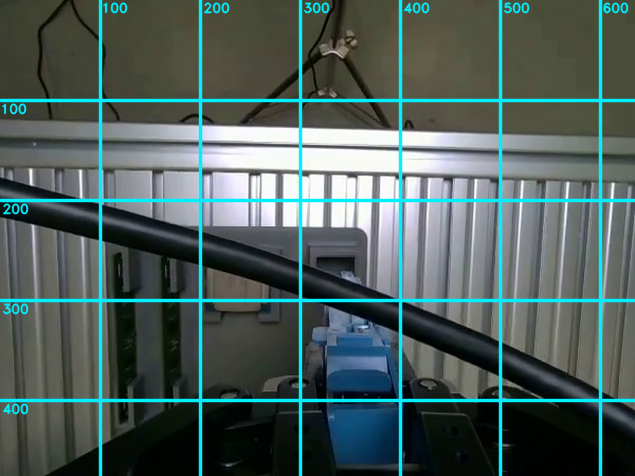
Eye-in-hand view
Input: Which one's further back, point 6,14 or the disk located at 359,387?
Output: Point 6,14.
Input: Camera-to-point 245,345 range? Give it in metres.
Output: 0.341 m.
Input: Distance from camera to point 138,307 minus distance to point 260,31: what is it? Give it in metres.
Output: -0.841 m.
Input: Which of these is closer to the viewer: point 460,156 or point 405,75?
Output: Point 460,156.
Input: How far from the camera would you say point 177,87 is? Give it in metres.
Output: 1.166 m.
